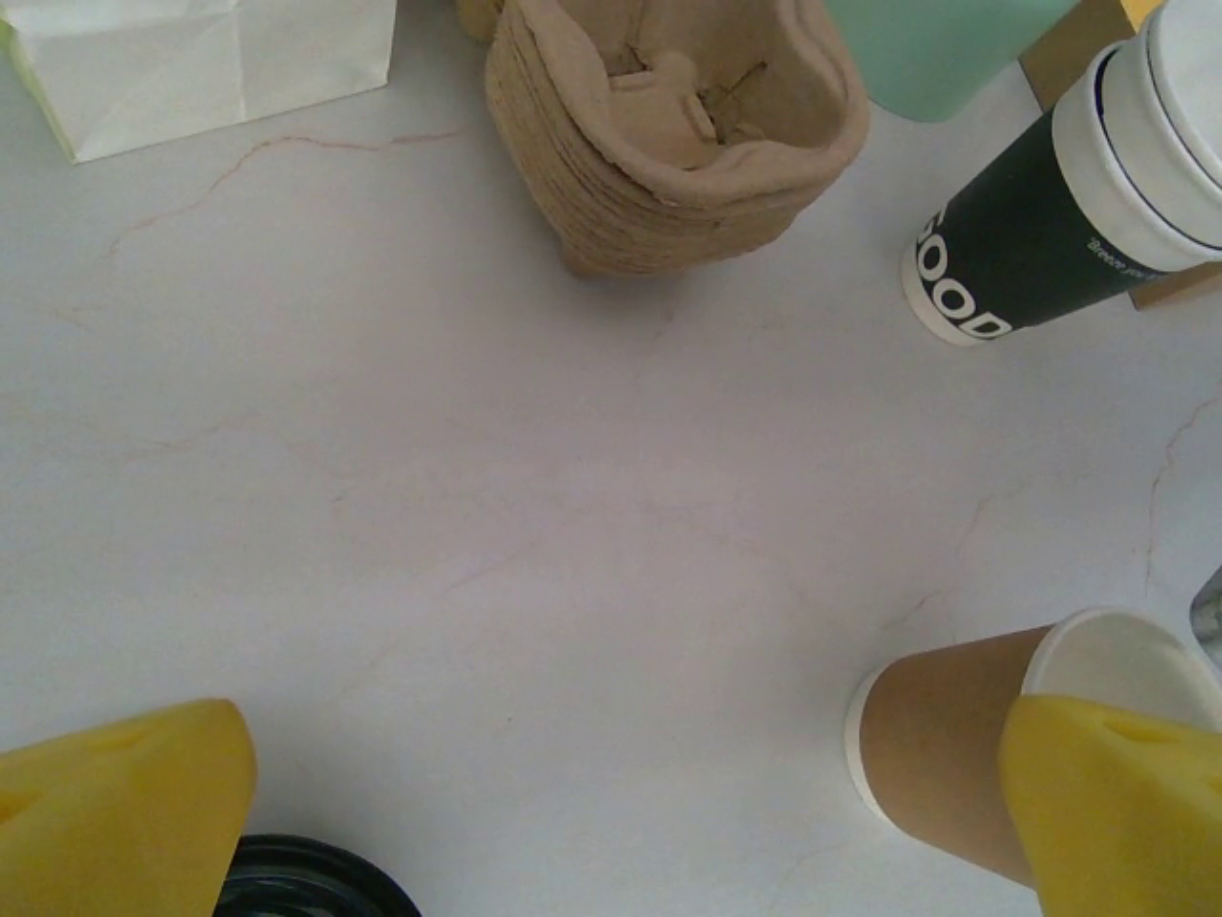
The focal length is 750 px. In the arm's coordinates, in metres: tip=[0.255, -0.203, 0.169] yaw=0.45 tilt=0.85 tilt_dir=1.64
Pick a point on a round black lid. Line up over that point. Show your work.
Round black lid: at (296, 879)
Going straight down, the gripper lands at: (431, 720)
Offset right in the picture ≈ -0.035 m
Offset up in the picture ≈ -0.033 m
Picture right, in the arm's axes = (cos(yaw), sin(yaw)) = (cos(0.45), sin(0.45)) = (0.900, 0.435)
Picture up, in the arm's axes = (-sin(yaw), cos(yaw)) = (-0.435, 0.900)
Move = offset right × picture right + offset up × picture up = -0.035 × (0.900, 0.435) + (-0.033) × (-0.435, 0.900) = (-0.017, -0.045) m
Target = tip + move = (0.255, -0.203) + (-0.017, -0.045) = (0.238, -0.248) m
Length of the move = √((-0.017)² + (-0.045)²) = 0.048 m
Lined up before moving (within 0.02 m)? 0.048 ≥ 0.02, so no
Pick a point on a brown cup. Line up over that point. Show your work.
Brown cup: at (946, 746)
Going straight down, the gripper lands at: (431, 720)
Offset right in the picture ≈ 0.145 m
Offset up in the picture ≈ -0.009 m
Picture right, in the arm's axes = (cos(yaw), sin(yaw)) = (cos(0.45), sin(0.45)) = (0.900, 0.435)
Picture up, in the arm's axes = (-sin(yaw), cos(yaw)) = (-0.435, 0.900)
Move = offset right × picture right + offset up × picture up = 0.145 × (0.900, 0.435) + (-0.009) × (-0.435, 0.900) = (0.134, 0.055) m
Target = tip + move = (0.255, -0.203) + (0.134, 0.055) = (0.389, -0.148) m
Length of the move = √(0.134² + 0.055²) = 0.145 m
Lined up before moving (within 0.02 m)? 0.145 ≥ 0.02, so no
